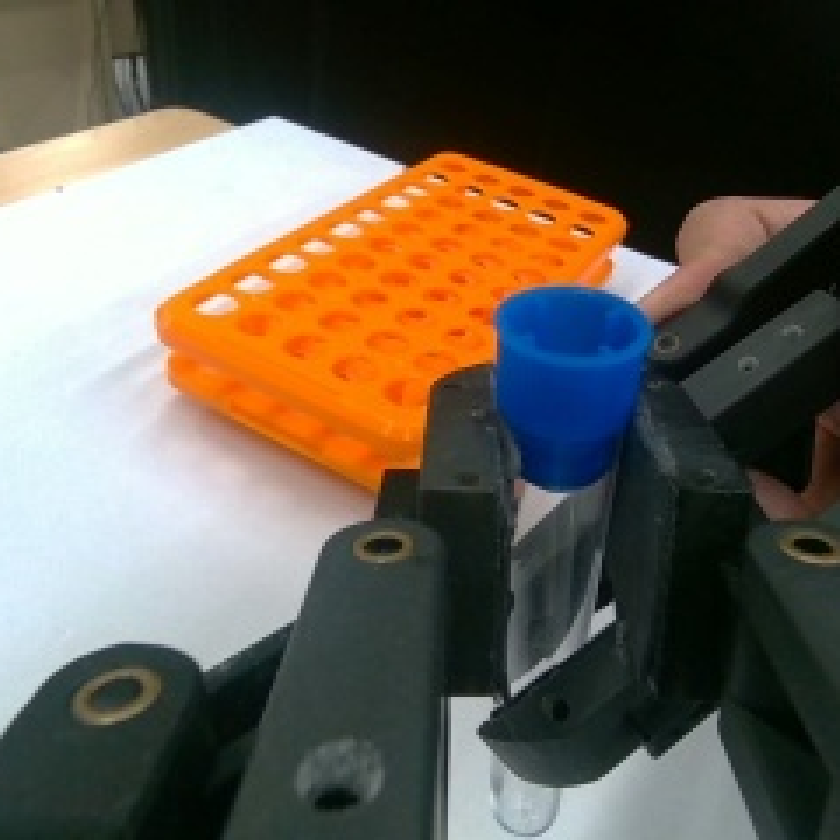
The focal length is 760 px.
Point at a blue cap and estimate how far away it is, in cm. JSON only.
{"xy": [572, 330], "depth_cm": 9.9}
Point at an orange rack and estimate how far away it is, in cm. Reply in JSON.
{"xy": [316, 337], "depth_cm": 29.4}
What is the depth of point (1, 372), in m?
0.320
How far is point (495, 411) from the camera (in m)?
0.097
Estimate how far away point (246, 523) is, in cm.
28.1
